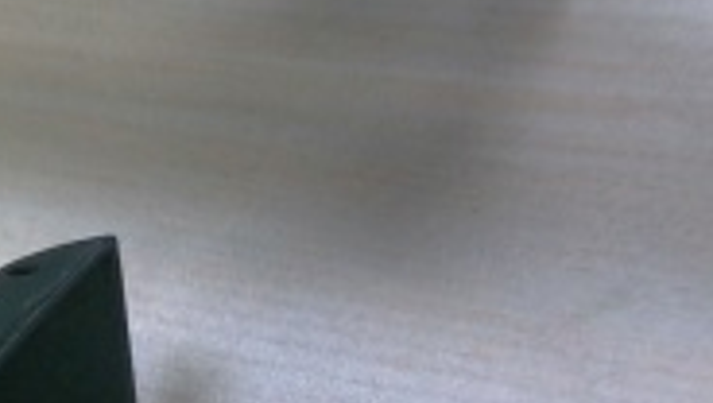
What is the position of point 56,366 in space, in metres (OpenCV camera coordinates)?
(-0.026, 0.014, 0.075)

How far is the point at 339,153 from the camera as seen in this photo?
0.122 m

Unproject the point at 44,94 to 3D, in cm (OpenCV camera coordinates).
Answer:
(-4.7, -1.6, 13.2)

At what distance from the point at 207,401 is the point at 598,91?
70 millimetres

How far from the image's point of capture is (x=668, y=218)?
11.2cm

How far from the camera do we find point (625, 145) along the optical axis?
0.118 m

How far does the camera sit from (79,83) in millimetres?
133

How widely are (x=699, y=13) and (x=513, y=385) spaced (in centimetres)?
6.7

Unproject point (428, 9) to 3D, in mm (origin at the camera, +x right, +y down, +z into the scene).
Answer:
(12, -30, 133)

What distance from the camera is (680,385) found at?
0.330ft

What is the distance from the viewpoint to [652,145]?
11.7 centimetres

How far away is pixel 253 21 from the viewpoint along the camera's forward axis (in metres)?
0.135

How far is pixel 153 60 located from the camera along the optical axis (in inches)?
5.24

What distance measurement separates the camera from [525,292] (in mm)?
109

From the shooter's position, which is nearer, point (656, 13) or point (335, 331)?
point (335, 331)

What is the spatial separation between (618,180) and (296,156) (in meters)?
0.046

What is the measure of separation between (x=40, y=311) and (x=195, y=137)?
5.5cm

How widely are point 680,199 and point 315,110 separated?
54 millimetres
